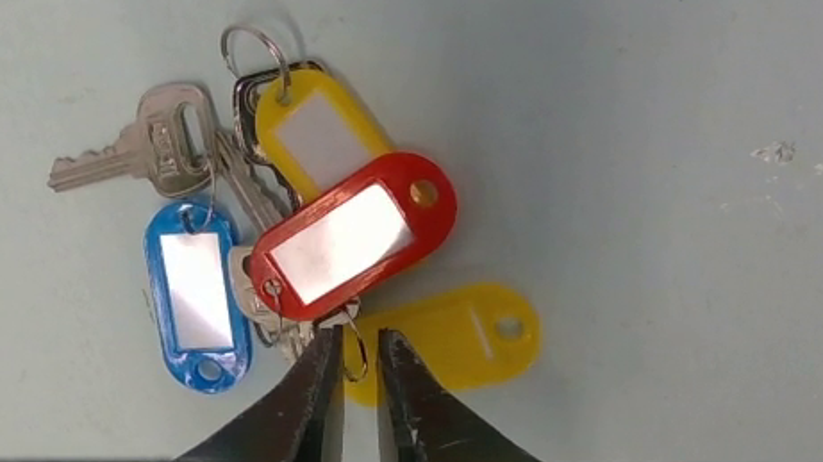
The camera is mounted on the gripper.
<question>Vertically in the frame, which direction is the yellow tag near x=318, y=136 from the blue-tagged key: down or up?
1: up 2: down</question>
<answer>1</answer>
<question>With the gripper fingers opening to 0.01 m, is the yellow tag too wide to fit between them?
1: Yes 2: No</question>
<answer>1</answer>
